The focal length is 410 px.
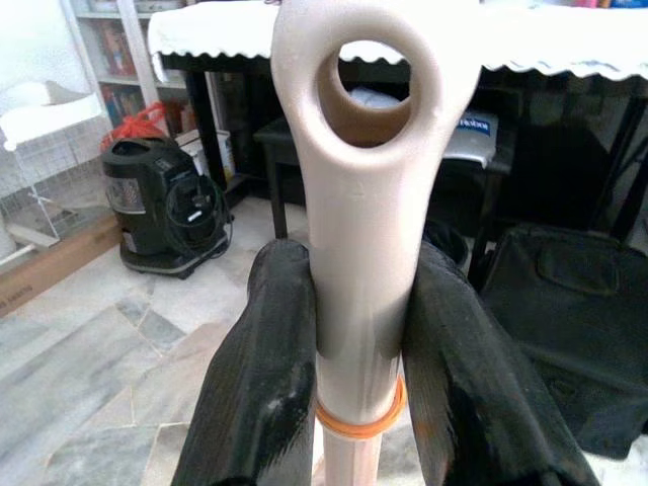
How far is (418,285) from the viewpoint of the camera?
0.263 feet

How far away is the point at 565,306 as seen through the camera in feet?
2.793

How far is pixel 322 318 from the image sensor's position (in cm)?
8.5

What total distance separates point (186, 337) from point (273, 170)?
0.525 m

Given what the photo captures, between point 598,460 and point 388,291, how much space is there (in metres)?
1.004

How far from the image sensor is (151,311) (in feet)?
3.903

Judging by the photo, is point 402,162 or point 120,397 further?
point 120,397

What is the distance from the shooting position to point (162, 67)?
3.966ft

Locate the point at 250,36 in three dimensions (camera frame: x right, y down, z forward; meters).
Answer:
(-0.200, -0.521, 1.060)

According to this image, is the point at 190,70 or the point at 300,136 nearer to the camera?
the point at 300,136

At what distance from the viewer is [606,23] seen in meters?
0.778

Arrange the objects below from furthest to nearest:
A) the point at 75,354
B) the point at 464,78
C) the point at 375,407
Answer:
1. the point at 75,354
2. the point at 375,407
3. the point at 464,78

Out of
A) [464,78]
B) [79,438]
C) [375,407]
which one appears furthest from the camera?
[79,438]

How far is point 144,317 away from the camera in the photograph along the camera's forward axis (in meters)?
1.171

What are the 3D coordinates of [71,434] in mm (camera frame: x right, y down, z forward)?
(-561, 430, 892)

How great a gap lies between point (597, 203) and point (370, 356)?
121.9cm

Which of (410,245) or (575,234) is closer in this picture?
(410,245)

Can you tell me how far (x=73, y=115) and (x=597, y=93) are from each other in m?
1.463

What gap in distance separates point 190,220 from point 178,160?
0.585ft

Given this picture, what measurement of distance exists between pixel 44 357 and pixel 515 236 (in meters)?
1.263

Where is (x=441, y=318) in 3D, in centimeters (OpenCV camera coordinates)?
(2.0, 1.4, 7.0)

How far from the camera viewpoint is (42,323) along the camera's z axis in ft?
3.810

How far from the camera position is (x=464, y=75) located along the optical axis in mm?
60
